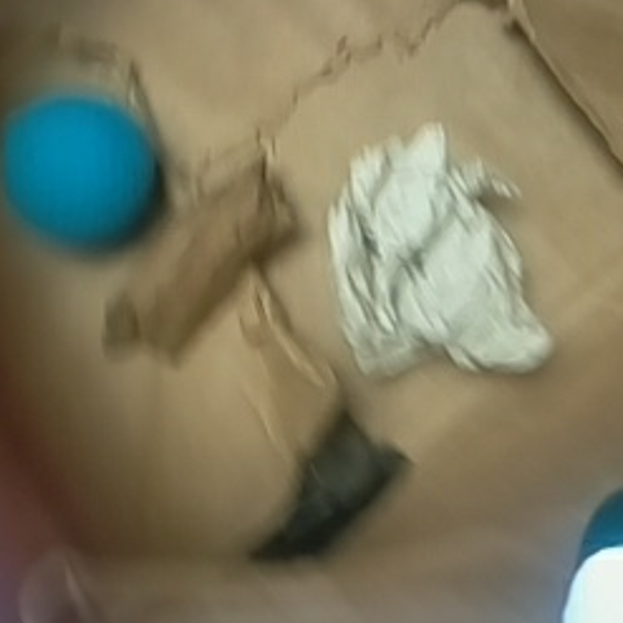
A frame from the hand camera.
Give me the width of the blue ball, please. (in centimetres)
4.2 cm

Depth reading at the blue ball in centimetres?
21.8 cm

